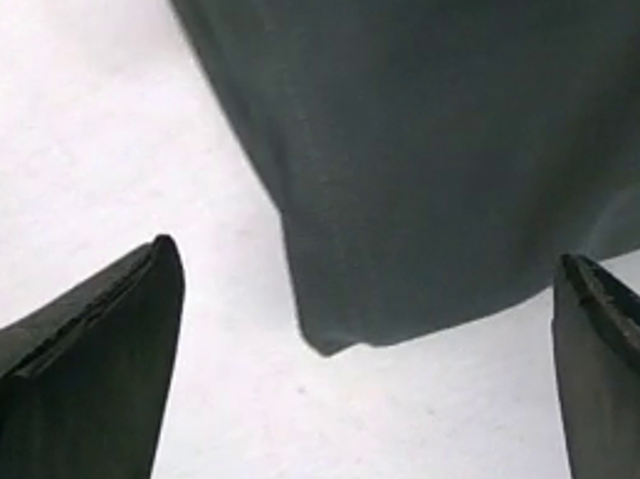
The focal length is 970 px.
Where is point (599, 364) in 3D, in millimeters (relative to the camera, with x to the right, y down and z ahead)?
(33, 15, 114)

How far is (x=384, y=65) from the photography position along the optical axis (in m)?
0.219

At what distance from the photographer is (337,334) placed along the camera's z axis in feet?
0.829

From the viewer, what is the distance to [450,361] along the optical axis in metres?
0.254

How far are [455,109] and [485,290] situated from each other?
1.91 inches

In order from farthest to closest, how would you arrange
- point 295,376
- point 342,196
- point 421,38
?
point 295,376
point 342,196
point 421,38

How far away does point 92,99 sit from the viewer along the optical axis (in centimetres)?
23.1

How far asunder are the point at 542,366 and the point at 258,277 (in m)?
0.077

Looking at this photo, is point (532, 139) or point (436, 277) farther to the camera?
point (436, 277)

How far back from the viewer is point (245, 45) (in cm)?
22.0

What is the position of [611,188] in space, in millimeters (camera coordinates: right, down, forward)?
(69, -12, 224)

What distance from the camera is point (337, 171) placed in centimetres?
23.2

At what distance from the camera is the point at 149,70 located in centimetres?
22.6

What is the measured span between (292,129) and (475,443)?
0.331 feet

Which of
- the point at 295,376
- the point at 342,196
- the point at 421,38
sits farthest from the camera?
the point at 295,376

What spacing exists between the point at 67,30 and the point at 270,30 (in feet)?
0.154

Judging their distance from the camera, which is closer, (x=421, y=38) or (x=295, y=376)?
(x=421, y=38)

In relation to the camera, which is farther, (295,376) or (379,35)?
(295,376)

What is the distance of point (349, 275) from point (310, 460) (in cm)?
6.0

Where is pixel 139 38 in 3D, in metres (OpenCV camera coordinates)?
(-0.041, -0.046, 0.223)

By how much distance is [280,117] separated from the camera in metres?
0.228

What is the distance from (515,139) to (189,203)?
0.265 feet

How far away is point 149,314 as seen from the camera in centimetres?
13.5
